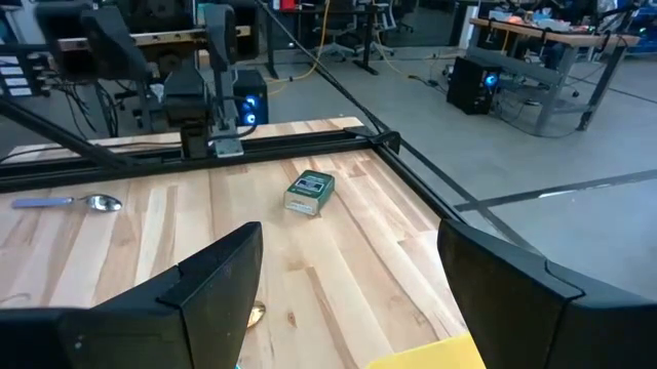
Q: Is the small green box seen at (x=309, y=193) positioned less than 20 centimetres from the arm's fingertips? Yes or no?
A: No
